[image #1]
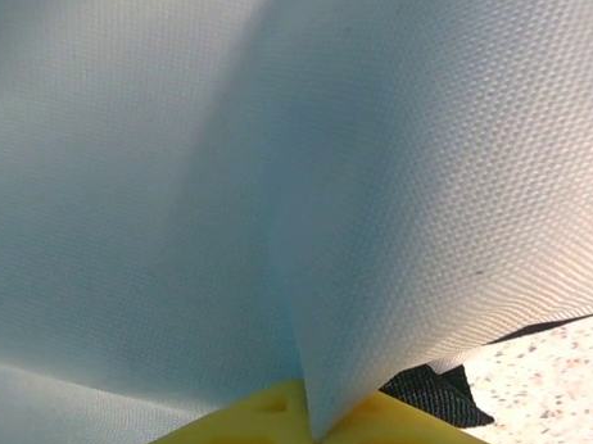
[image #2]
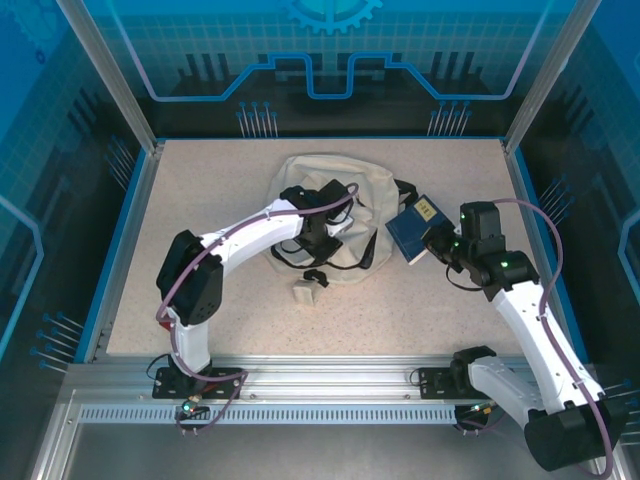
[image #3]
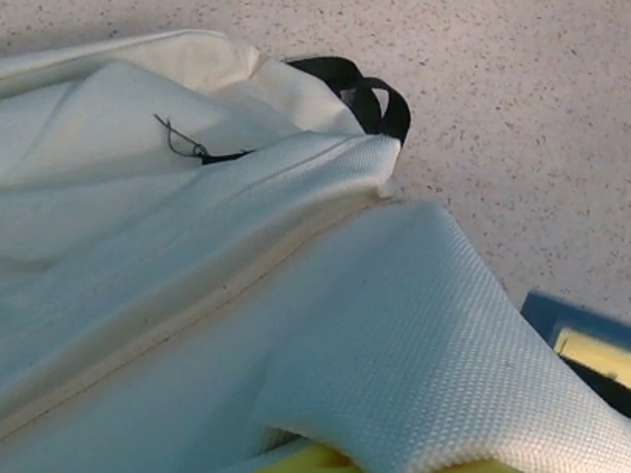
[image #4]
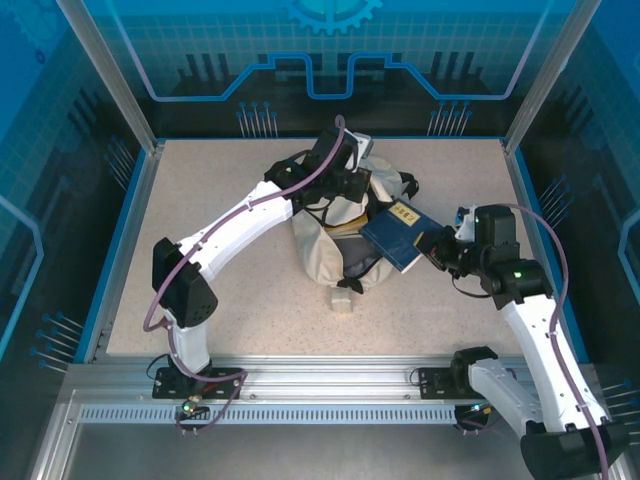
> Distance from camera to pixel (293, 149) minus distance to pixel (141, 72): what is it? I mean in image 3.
About -6cm.
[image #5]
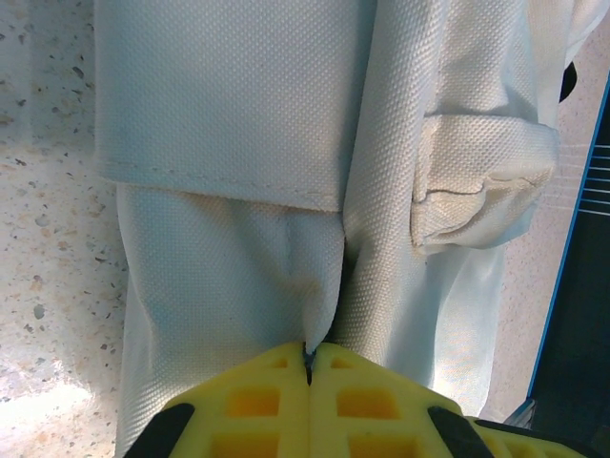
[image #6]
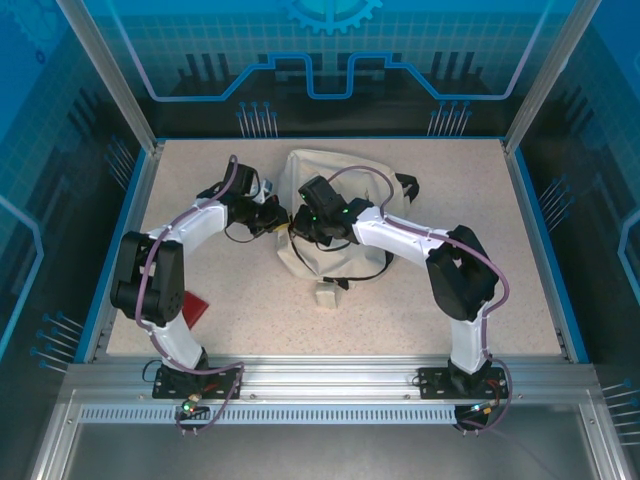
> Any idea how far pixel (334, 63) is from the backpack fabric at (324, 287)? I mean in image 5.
approx 5cm
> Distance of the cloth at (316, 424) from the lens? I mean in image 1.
Approximately 7cm.
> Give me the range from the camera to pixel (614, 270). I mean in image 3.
It's roughly 41cm from the lens.
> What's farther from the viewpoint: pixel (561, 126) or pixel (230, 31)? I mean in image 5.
Pixel (561, 126).
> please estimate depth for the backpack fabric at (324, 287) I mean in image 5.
Estimated at 8cm.
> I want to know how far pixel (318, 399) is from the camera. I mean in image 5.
The camera is 6cm from pixel (318, 399).
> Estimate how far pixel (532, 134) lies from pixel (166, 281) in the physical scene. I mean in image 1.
Straight line: 7cm.
